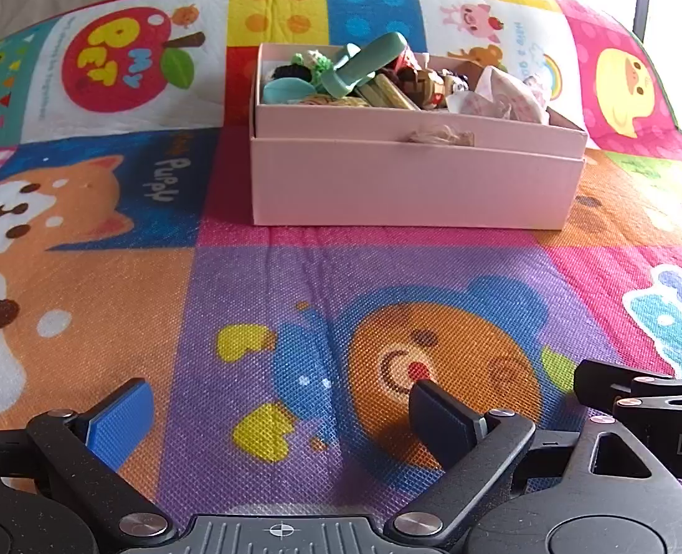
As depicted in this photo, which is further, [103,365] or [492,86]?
[492,86]

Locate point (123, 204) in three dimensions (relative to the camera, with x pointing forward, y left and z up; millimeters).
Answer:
(262, 132, 45)

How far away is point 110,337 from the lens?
172mm

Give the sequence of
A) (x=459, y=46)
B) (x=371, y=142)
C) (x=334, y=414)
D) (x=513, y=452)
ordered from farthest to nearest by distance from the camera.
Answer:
(x=459, y=46)
(x=371, y=142)
(x=334, y=414)
(x=513, y=452)

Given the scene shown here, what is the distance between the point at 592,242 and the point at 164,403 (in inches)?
10.38

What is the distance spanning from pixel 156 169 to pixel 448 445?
27.2 centimetres

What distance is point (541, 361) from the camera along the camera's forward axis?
0.185 metres

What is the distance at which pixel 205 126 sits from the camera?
38.4cm

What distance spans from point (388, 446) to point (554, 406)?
7.0cm

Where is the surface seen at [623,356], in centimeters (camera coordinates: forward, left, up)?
(19.0, -13.5, -3.7)

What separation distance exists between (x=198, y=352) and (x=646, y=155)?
52.8 cm

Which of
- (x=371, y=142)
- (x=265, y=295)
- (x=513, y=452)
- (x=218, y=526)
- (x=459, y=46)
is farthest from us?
(x=459, y=46)

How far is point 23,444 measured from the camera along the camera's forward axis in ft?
0.251

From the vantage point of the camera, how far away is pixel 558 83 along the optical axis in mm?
449

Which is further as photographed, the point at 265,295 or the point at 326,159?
the point at 326,159

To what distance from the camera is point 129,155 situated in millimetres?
321

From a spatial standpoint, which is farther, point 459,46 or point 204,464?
point 459,46

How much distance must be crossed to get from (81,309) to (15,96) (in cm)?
32.3

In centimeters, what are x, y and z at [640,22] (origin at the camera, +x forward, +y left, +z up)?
(193.6, -175.8, 141.0)

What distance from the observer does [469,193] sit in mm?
252

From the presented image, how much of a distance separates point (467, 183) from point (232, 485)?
0.195 meters

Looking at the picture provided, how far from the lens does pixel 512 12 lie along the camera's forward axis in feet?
1.452

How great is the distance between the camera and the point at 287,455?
14.1 centimetres
